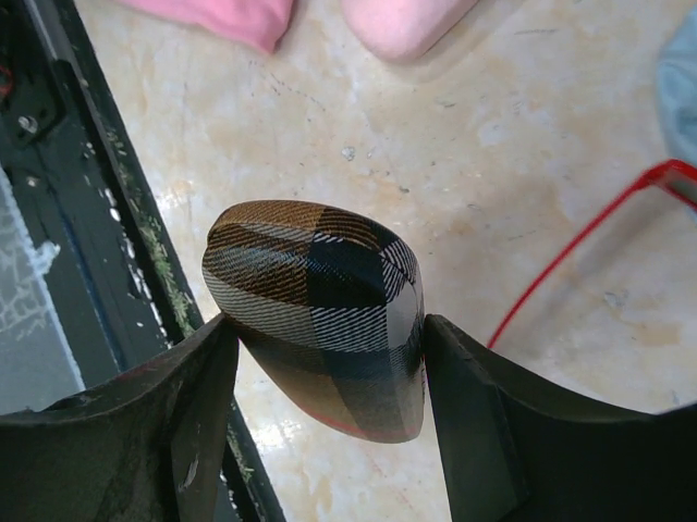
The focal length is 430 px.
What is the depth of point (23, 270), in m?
0.41
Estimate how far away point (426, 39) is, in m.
0.22
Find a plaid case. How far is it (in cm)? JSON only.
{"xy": [316, 283], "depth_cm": 9.6}
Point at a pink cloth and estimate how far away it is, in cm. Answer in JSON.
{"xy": [255, 22], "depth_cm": 26.3}
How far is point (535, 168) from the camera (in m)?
0.23
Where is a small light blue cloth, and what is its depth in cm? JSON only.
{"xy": [676, 82], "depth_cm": 19.1}
